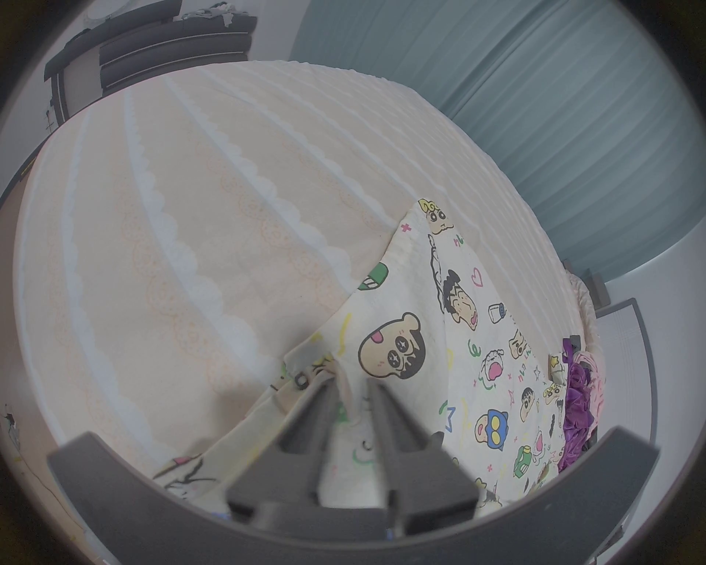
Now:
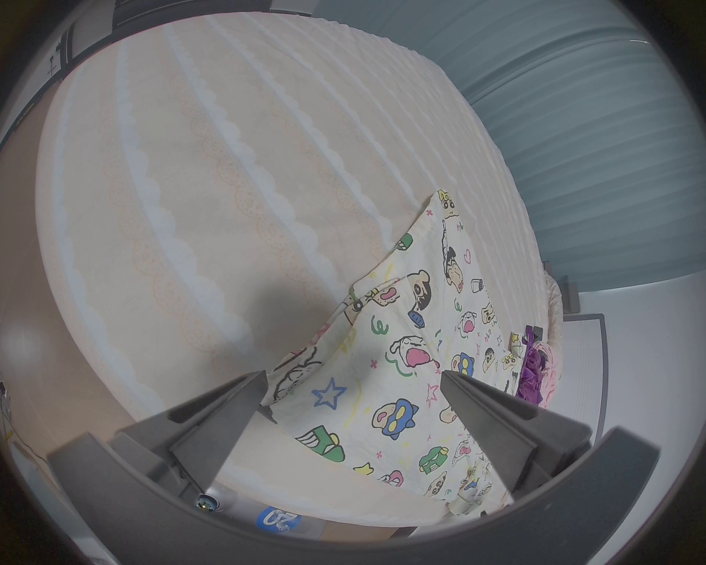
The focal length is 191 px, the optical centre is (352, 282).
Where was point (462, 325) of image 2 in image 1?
[484, 373]
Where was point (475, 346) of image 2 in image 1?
[507, 393]
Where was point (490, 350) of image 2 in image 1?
[527, 390]
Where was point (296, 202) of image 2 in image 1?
[202, 249]
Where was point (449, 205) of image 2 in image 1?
[438, 217]
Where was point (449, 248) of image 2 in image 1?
[448, 272]
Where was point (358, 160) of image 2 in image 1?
[299, 182]
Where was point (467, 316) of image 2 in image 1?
[490, 357]
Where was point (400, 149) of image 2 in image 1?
[362, 163]
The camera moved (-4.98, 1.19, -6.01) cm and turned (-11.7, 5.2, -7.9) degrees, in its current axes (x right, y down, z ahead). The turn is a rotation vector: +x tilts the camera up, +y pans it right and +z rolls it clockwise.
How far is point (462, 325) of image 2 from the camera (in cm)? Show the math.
Match in image 1: (484, 373)
Lens distortion: too large to triangulate
Depth ≈ 24.5 cm
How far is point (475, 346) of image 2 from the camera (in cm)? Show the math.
Match in image 1: (507, 393)
Lens distortion: too large to triangulate
Depth ≈ 26.4 cm
